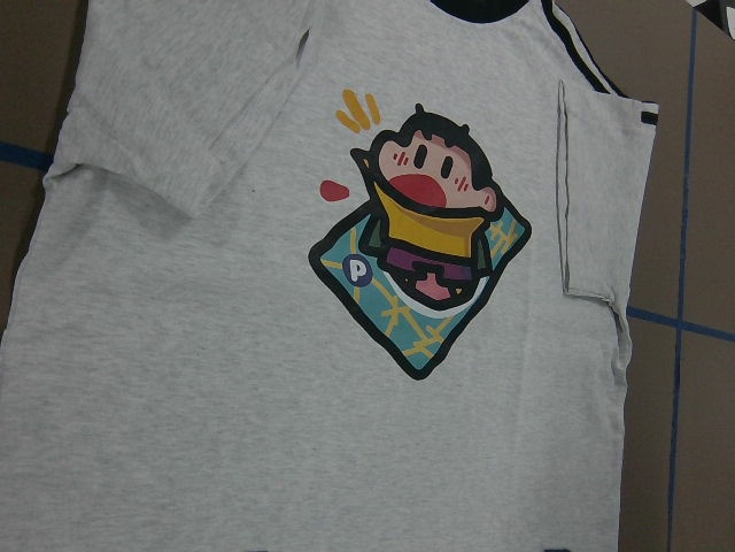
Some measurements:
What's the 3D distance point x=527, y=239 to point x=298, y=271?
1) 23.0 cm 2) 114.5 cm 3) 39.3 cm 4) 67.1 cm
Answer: 1
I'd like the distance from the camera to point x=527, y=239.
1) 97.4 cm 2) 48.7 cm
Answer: 2
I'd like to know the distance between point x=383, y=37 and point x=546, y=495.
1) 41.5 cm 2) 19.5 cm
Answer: 1
